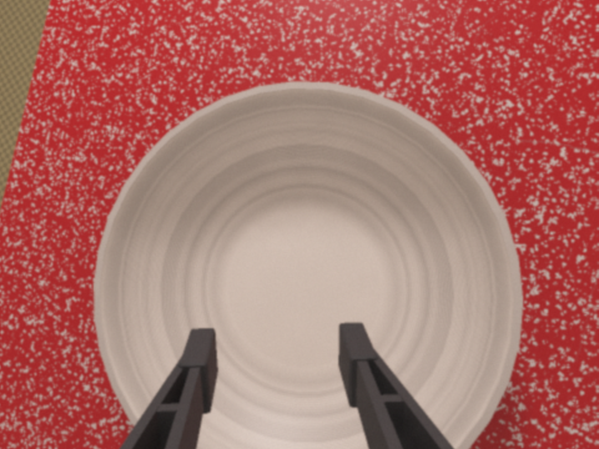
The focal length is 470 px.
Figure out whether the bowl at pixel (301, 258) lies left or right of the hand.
Right
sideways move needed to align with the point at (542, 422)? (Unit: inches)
4.5 in right
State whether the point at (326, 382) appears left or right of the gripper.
Right
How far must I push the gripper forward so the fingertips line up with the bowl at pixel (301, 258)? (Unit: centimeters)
Roughly 11.2 cm
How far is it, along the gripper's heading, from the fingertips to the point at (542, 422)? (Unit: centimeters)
Roughly 6.8 cm
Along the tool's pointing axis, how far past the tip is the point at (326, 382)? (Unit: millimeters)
Roughly 89 mm
